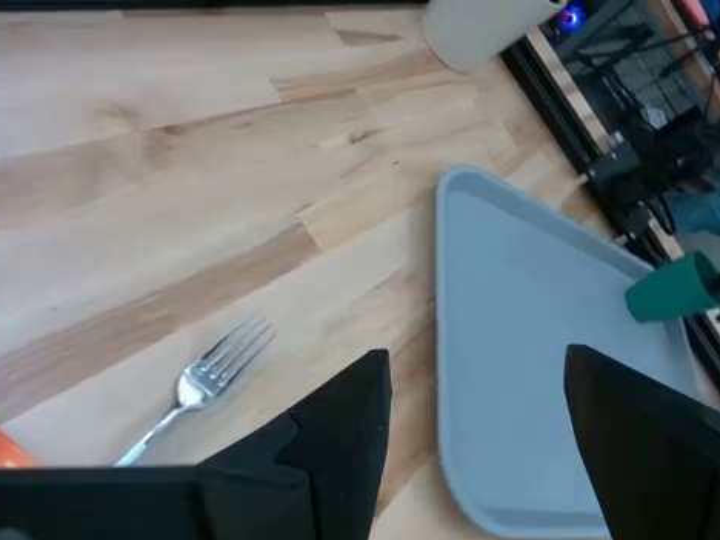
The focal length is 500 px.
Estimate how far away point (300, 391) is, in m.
0.341
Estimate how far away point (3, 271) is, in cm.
26.2
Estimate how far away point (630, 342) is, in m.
0.648
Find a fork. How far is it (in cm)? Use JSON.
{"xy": [205, 379], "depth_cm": 30.4}
